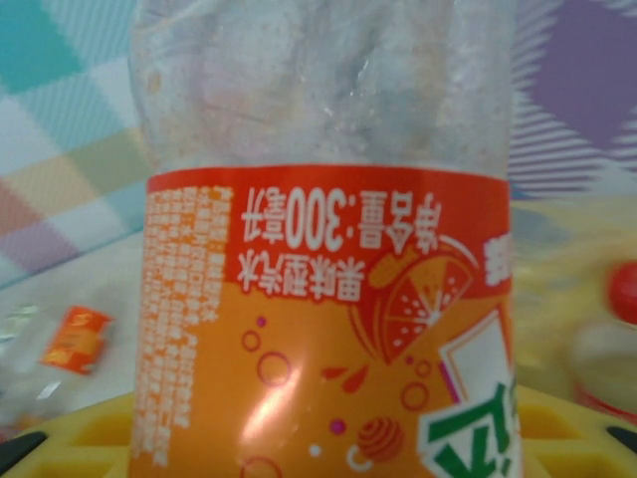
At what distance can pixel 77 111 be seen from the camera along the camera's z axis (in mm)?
487

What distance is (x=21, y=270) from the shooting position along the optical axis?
62.6 cm

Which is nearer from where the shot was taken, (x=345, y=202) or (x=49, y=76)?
(x=345, y=202)

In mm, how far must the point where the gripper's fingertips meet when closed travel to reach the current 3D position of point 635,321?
187

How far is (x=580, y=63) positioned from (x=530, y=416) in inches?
11.84

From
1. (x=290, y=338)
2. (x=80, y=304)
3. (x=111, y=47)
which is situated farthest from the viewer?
(x=80, y=304)

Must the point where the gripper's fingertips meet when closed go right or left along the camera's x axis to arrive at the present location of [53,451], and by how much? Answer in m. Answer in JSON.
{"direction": "left", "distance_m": 0.041}

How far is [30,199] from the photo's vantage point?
0.546 metres

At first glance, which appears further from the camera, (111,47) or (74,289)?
(74,289)

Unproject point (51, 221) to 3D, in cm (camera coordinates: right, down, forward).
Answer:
(-39.6, -2.8, 58.4)

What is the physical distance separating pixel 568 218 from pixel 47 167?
1.955 ft

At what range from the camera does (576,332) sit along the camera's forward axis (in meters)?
0.239

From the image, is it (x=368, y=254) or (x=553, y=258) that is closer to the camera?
(x=368, y=254)

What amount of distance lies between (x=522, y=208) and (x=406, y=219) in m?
0.177

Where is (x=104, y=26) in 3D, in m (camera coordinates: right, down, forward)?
(-0.236, -0.240, 0.435)

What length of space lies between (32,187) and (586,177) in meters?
0.648

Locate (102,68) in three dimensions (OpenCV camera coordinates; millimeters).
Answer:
(-254, -206, 464)

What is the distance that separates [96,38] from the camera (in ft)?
1.444

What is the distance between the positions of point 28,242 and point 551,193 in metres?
0.698

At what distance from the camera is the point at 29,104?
0.460m

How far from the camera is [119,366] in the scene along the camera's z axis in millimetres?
511

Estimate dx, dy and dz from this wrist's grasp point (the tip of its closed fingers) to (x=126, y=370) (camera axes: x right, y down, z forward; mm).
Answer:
(-245, 135, 414)

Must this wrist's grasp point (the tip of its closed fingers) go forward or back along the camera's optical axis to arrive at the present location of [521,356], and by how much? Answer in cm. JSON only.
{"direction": "forward", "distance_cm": 15.6}

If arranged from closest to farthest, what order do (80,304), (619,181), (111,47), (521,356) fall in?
1. (521,356)
2. (619,181)
3. (111,47)
4. (80,304)

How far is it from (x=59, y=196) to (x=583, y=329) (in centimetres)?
63.6

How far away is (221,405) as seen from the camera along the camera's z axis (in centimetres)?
5.0

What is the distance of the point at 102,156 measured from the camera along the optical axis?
54.4 centimetres
